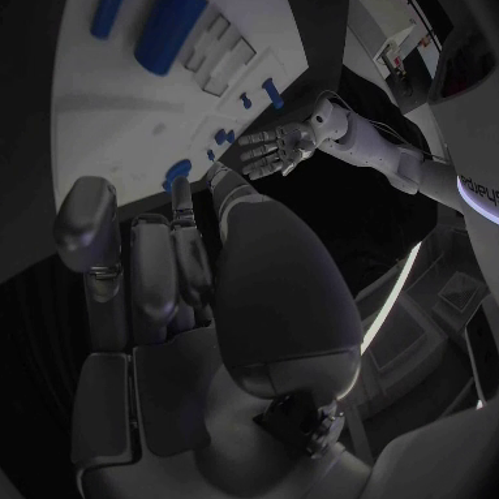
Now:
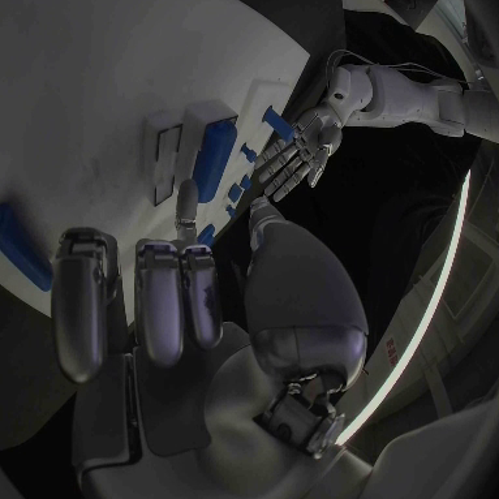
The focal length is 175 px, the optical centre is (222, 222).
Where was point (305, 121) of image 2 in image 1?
[288, 129]
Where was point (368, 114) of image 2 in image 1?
[339, 145]
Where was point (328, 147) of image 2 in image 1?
[302, 153]
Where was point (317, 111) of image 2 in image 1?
[299, 125]
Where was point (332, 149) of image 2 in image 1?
[305, 155]
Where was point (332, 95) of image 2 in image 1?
[314, 117]
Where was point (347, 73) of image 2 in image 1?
[330, 105]
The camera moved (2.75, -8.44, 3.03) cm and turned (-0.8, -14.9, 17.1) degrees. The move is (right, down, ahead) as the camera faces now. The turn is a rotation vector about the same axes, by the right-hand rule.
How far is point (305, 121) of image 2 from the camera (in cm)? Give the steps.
In image 1: (288, 129)
Lens distortion: too large to triangulate
Depth: about 30.6 cm
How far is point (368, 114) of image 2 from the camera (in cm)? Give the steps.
In image 1: (339, 145)
Lens distortion: too large to triangulate
Depth: about 28.5 cm
